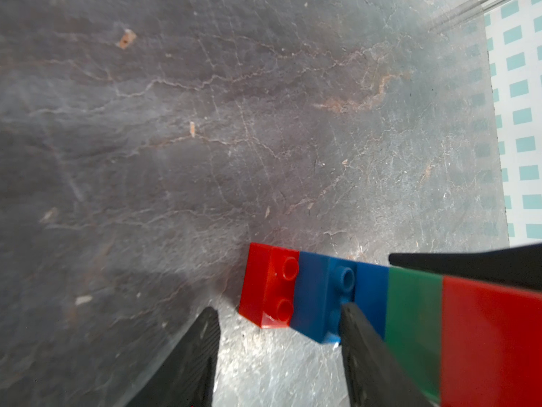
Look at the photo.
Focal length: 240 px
The sideways and vertical offset from the gripper's axis to the blue brick at x=313, y=299 is 1.6 cm to the right and 0.1 cm up.
